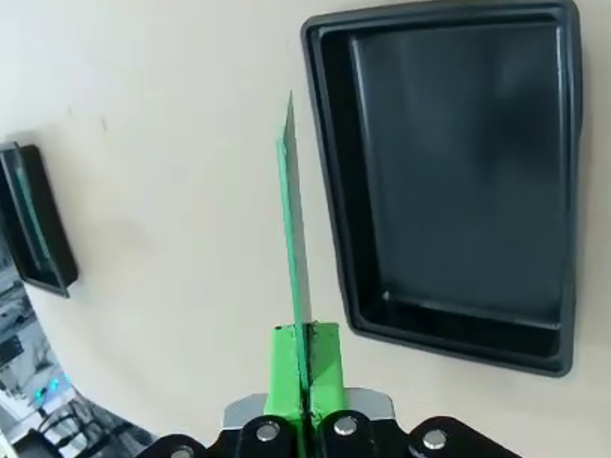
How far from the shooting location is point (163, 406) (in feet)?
2.000

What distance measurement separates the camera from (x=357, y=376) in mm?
386

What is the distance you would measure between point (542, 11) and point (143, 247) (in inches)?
15.70

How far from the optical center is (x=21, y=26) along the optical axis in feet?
1.579

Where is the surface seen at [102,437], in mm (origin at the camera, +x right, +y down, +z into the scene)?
(-1297, 1317, 3089)

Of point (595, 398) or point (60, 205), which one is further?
point (60, 205)

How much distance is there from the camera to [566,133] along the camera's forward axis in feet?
0.687

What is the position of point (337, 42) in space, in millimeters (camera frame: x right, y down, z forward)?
(16, -97, 270)

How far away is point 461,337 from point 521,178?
0.096 m

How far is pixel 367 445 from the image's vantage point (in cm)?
9.7

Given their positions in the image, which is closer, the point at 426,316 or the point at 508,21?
the point at 508,21

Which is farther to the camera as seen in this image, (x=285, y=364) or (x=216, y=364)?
(x=216, y=364)

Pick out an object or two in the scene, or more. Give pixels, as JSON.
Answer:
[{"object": "BCB", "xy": [294, 226]}]

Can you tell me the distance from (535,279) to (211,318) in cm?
28.8

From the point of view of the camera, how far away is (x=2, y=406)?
2.390 m

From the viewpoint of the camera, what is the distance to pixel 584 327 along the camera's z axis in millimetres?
266

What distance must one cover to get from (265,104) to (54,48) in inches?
10.34

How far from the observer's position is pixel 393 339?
31.2 centimetres
